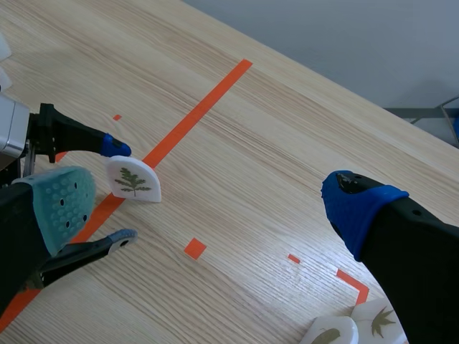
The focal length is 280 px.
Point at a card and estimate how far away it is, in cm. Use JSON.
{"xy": [133, 180], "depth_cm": 29.9}
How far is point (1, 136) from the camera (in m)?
0.20
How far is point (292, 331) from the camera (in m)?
0.30
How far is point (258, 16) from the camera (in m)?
0.98
